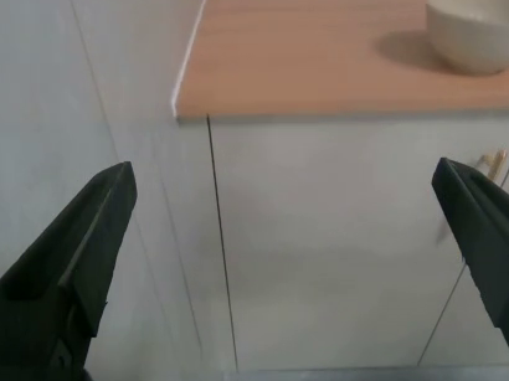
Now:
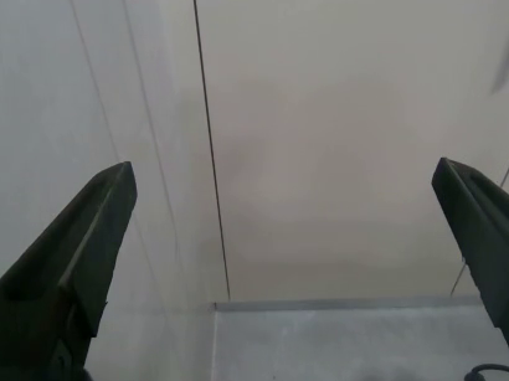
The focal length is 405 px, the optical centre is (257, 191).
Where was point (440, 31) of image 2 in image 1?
[393, 215]
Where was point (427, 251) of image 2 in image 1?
[396, 336]
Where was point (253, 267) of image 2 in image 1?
[258, 345]
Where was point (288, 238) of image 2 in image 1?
[285, 328]
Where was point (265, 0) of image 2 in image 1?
[266, 202]
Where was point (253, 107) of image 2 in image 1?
[258, 255]
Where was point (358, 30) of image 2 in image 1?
[333, 215]
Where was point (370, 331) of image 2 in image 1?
out of view
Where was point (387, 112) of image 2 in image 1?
[358, 257]
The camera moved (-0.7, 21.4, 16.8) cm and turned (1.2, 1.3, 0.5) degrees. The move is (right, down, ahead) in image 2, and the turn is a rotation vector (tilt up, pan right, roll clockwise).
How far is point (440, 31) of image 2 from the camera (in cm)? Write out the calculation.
In image 1: (393, 215)
Lens distortion: small
With the camera's turn undone = (393, 215) rotated by (-1.2, -1.3, -0.5) degrees = (383, 222)
Shift in y = 222 − 31 = 191 px
Pixels from centre = 222 − 191 = 31 px
Depth = (focal length × move down − pixels from centre × move ahead) / shift = (405 × 21.4 − 31 × 16.8) / 191 = (8667 − 520.8) / 191 = 8146.2 / 191 = 42.7 cm
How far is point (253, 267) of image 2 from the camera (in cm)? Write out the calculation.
In image 1: (258, 345)
Lens distortion: small
With the camera's turn undone = (258, 345) rotated by (-1.2, -1.3, -0.5) degrees = (250, 355)
Shift in y = 355 − 267 = 88 px
Pixels from centre = 355 − 191 = 164 px
Depth = (focal length × move down − pixels from centre × move ahead) / shift = (405 × 21.4 − 164 × 16.8) / 88 = (8667 − 2755.2) / 88 = 5911.8 / 88 = 67.2 cm
